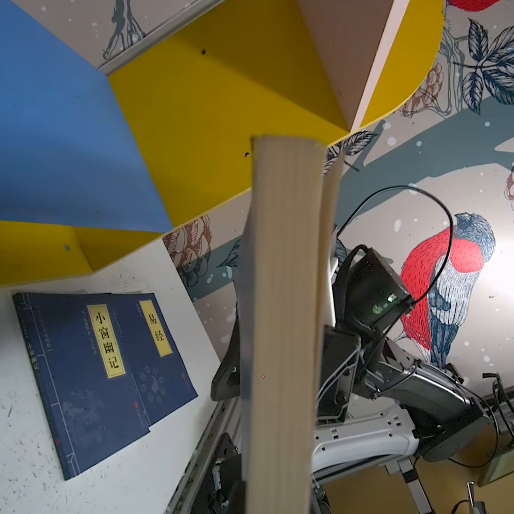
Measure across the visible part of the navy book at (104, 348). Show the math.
Real size ~ 18.4 cm
Edges: (88, 294), (132, 442)
Size in pixels = sqrt((132 - 88)**2 + (442 - 294)**2) = 154 px
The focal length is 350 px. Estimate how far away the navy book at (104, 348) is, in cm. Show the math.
Distance = focal length * real size / size in pixels = 350 * 18.4 / 154 = 41.8 cm
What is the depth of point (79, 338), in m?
0.418
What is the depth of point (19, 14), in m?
0.314
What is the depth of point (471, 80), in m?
0.696
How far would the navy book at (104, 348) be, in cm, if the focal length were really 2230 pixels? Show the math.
Distance = focal length * real size / size in pixels = 2230 * 18.4 / 154 = 266.4 cm
